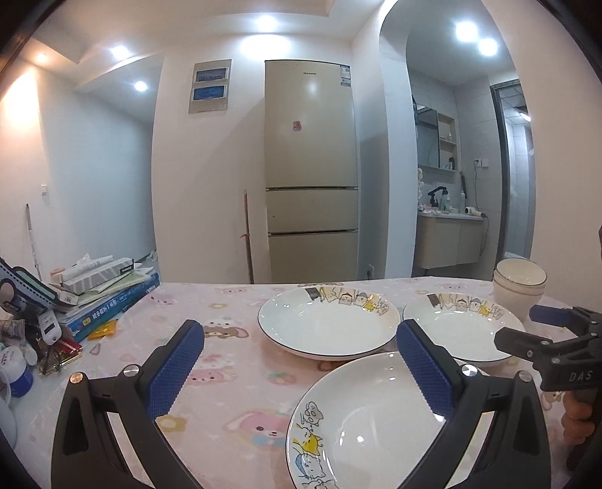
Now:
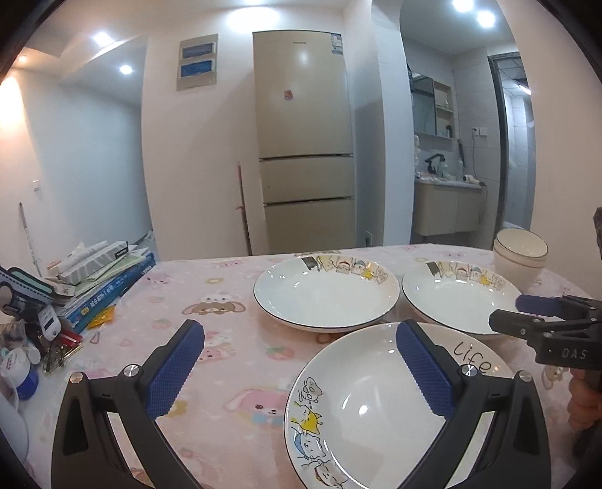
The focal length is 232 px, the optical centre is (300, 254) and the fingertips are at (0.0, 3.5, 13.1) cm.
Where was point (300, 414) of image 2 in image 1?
[301, 436]
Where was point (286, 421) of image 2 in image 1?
[288, 442]
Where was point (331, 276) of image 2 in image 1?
[334, 307]
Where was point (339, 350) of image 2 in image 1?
[341, 377]
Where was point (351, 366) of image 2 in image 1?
[352, 392]
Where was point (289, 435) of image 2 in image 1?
[290, 455]
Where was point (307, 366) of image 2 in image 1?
[309, 391]
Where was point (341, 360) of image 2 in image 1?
[342, 387]
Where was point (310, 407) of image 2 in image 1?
[311, 429]
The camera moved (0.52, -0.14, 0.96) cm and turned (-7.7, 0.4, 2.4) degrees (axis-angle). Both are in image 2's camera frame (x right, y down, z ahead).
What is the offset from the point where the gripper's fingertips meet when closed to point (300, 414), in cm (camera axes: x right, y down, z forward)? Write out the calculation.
In image 1: (301, 436)
Lens distortion: too large to triangulate
Depth by eye ~ 14.3 cm
Right of the camera ~ -0.1 cm
Down from the camera ~ 12.0 cm
From the fingertips = (right, down, depth) - fingertips = (-0.1, 12.0, 14.3) - (0.0, 3.5, 13.1) = (-0.1, 8.5, 1.2) cm
Between the fingers? no
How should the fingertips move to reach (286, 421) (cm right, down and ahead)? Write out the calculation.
In image 1: (288, 442)
Lens distortion: too large to triangulate
Depth by eye ~ 12.8 cm
Right of the camera ~ -1.0 cm
Down from the camera ~ 11.5 cm
From the fingertips = (right, down, depth) - fingertips = (-1.0, 11.5, 12.8) - (0.0, 3.5, 13.1) = (-1.0, 8.0, -0.3) cm
Between the fingers? no
